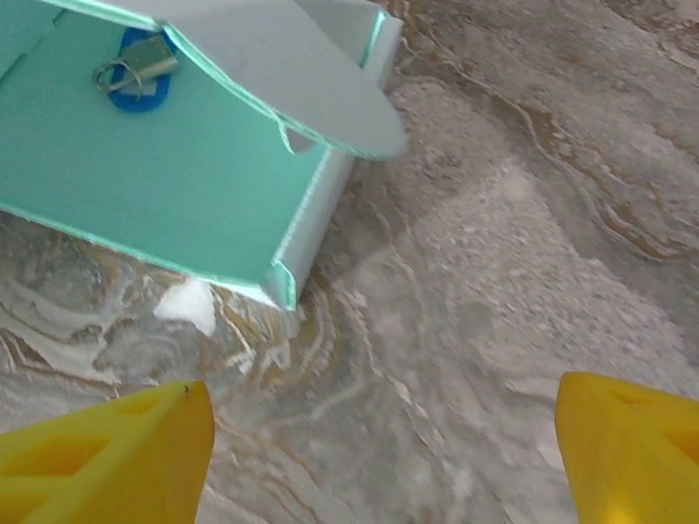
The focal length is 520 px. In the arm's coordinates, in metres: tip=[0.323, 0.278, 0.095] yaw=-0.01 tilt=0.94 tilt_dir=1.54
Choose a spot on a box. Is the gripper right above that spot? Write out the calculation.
Box: pixel (151, 173)
Spot straight below the gripper: (376, 437)
Error right in the image ≈ -0.084 m
Error up in the image ≈ 0.092 m
Image right, in the arm's axes = (cos(yaw), sin(yaw)) = (cos(-0.01), sin(-0.01)) = (1.000, -0.010)
Image up, in the arm's axes = (-sin(yaw), cos(yaw)) = (0.010, 1.000)
Move = error right × image right + error up × image up = -0.084 × (1.000, -0.010) + 0.092 × (0.010, 1.000) = (-0.083, 0.093) m
Target = tip + move = (0.323, 0.278) + (-0.083, 0.093) = (0.240, 0.371) m
Distance to move = √((-0.083)² + 0.093²) = 0.125 m
Lined up (within 0.02 m)? 0.125 ≥ 0.02, so no
